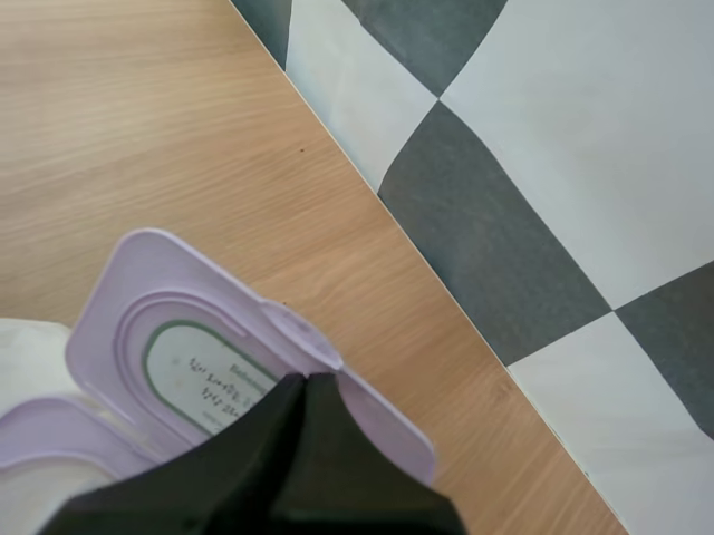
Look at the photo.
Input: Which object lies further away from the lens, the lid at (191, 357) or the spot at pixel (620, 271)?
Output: The spot at pixel (620, 271)
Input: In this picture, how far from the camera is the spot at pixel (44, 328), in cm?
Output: Roughly 16.1 centimetres
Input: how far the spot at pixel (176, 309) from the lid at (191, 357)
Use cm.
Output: Roughly 1.6 centimetres
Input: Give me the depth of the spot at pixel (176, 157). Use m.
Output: Roughly 0.285 metres
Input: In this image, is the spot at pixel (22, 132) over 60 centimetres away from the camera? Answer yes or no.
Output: No
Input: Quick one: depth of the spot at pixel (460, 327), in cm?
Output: Roughly 29.1 centimetres
